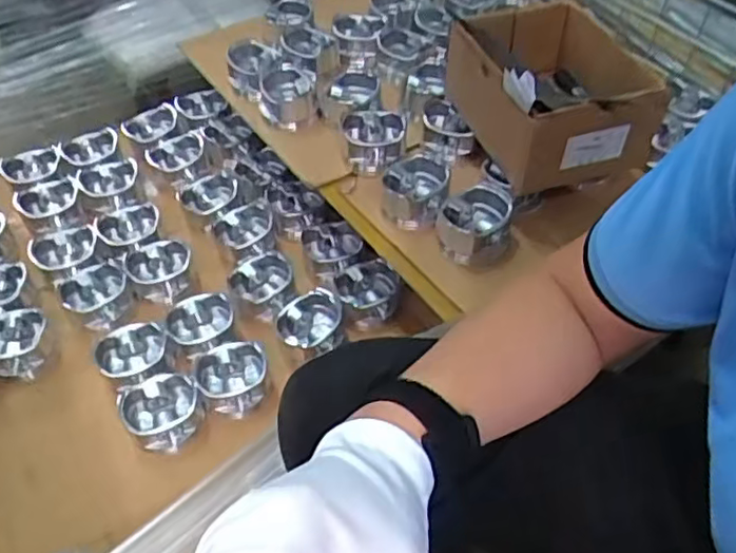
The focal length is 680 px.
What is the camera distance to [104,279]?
796 mm

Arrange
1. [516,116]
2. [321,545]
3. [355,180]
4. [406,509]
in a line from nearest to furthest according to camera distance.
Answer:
[321,545] → [406,509] → [516,116] → [355,180]

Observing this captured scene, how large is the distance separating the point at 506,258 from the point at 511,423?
329mm

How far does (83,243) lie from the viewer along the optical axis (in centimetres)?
83.3

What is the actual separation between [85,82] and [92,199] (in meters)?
0.222

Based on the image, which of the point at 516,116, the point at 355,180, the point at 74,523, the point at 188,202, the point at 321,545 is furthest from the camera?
the point at 188,202

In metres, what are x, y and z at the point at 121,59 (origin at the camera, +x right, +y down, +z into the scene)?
(-0.364, -0.320, 1.007)

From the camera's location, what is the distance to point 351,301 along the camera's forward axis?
30.92 inches

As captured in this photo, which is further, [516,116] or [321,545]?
[516,116]

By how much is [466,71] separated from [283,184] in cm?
30.6

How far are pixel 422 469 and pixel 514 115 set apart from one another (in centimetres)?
46.9

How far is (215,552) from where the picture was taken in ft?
0.859

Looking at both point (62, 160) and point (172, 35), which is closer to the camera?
point (62, 160)

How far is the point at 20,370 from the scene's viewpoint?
2.372 ft

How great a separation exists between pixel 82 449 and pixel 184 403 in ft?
0.367

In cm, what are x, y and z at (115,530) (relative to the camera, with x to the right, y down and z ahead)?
(-23.5, 23.6, 63.3)

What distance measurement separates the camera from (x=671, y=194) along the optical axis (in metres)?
0.351

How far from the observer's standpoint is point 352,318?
76.5 cm

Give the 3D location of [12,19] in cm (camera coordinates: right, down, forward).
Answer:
(-44.6, -32.2, 85.3)

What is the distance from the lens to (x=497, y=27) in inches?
28.31

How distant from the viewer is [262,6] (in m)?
1.053

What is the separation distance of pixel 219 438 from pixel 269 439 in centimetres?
22.5

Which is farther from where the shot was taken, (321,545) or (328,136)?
(328,136)
